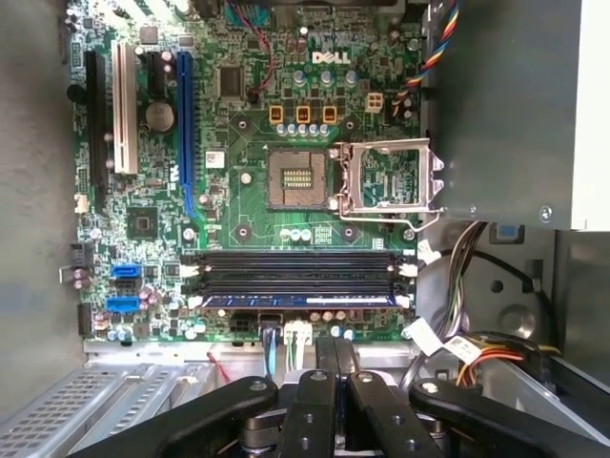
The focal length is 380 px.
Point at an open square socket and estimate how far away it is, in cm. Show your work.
Position in the image: (297, 177)
Edges: (267, 178), (326, 178)
Span in pixels = 326 - 267 = 59 px
Real span: about 4.2 cm
Depth = focal length * real span / span in pixels = 380 * 4.2 / 59 = 27.1 cm
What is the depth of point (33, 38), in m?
0.233
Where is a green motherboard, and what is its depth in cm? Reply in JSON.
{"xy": [249, 200], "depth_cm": 26.9}
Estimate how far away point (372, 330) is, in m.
0.277
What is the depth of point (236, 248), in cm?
27.1
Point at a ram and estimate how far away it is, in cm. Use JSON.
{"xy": [299, 298], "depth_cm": 26.2}
